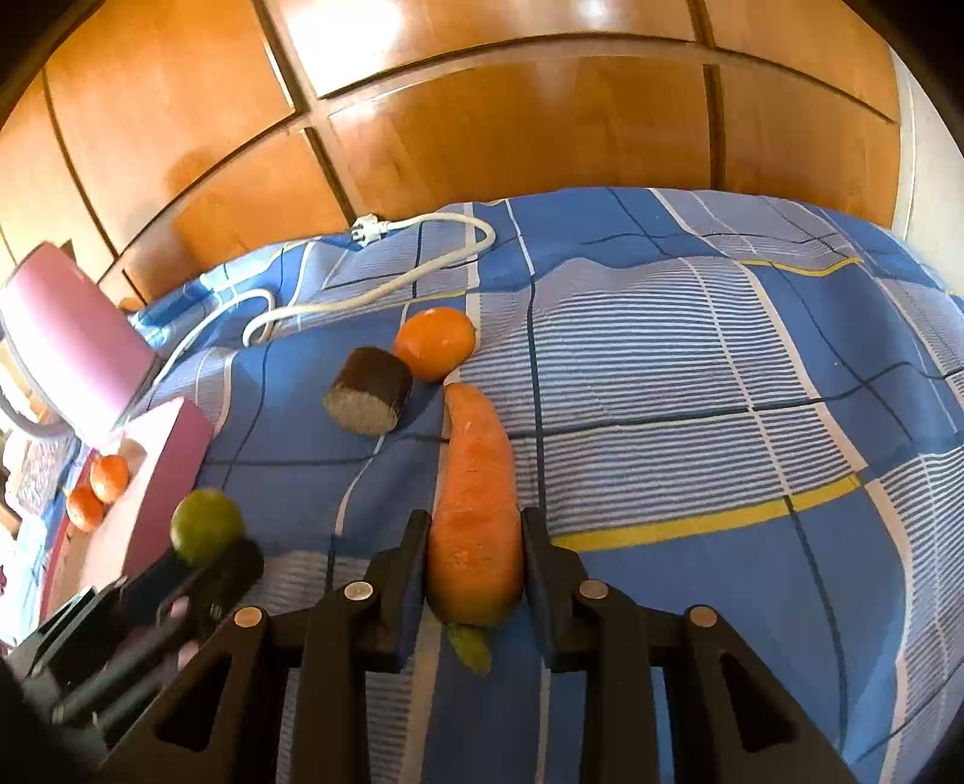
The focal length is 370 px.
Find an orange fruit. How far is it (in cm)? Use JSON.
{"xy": [437, 338], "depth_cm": 16.3}
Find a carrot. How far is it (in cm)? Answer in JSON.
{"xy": [473, 575], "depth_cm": 9.4}
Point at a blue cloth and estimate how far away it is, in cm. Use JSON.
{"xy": [724, 388], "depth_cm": 13.4}
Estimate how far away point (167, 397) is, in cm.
24.0
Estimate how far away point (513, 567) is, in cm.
9.8
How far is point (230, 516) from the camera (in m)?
0.12
